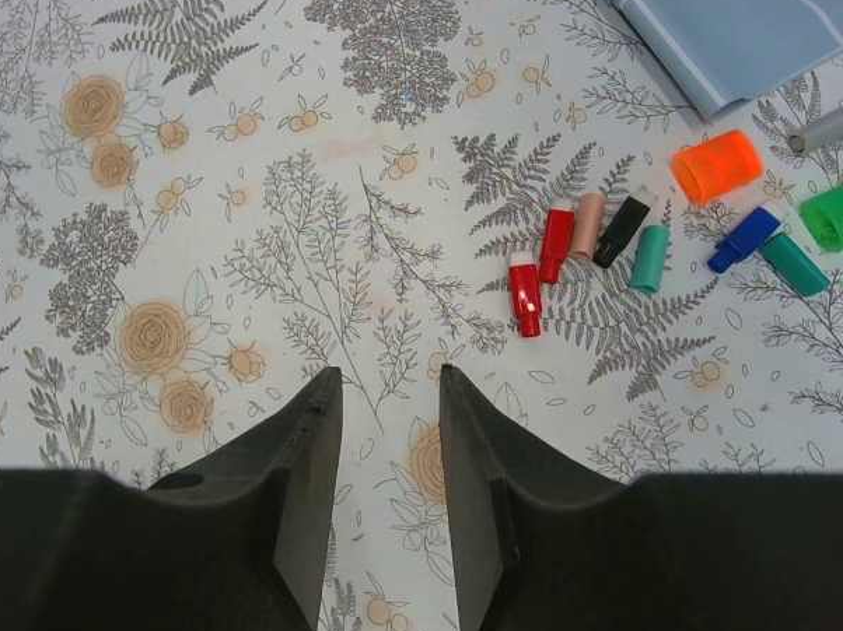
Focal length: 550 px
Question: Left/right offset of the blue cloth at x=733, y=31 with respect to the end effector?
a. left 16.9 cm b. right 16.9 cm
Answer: b

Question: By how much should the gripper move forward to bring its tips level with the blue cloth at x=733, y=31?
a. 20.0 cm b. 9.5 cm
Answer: a

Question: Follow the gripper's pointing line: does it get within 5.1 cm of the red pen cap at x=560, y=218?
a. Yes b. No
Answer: b

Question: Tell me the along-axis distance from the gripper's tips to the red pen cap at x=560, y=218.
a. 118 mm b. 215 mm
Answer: a

